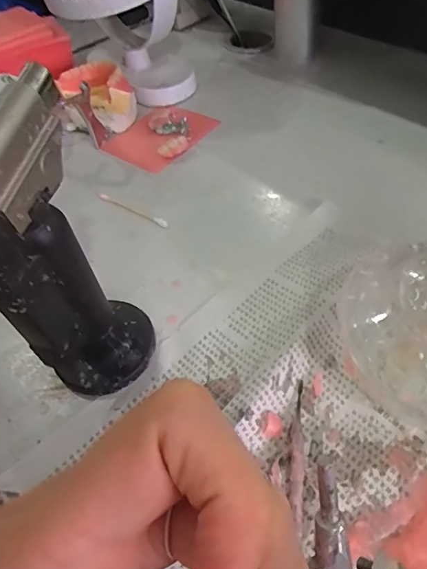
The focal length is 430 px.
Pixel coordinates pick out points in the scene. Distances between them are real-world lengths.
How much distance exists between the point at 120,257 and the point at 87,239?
0.110 ft

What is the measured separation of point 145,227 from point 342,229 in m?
0.15

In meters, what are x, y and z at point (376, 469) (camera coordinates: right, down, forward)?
(0.077, 0.088, 0.201)

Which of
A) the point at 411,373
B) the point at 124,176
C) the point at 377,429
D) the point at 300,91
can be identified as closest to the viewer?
the point at 411,373

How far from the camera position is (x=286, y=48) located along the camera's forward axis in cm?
47.8

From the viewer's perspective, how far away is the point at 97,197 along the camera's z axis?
35.2 centimetres

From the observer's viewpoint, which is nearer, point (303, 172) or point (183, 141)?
point (303, 172)

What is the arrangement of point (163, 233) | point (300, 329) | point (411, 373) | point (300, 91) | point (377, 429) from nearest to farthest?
1. point (411, 373)
2. point (377, 429)
3. point (300, 329)
4. point (163, 233)
5. point (300, 91)

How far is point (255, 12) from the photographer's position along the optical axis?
24.63 inches

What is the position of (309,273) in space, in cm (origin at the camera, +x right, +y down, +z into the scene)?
(6.3, -0.7, 27.8)

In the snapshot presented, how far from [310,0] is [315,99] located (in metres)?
0.11

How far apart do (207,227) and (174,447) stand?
24.7 centimetres

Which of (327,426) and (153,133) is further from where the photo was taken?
(153,133)

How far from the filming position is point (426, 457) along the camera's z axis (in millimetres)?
202

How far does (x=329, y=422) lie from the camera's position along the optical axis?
0.22 m

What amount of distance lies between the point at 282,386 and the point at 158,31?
0.35 m

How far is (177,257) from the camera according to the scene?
1.016 feet

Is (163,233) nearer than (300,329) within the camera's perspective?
No

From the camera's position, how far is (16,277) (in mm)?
164

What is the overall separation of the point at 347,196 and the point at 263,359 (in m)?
0.16

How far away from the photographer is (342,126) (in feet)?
1.27

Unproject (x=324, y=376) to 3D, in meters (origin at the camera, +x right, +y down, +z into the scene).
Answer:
(0.061, 0.051, 0.236)

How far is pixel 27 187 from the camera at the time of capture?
158 mm
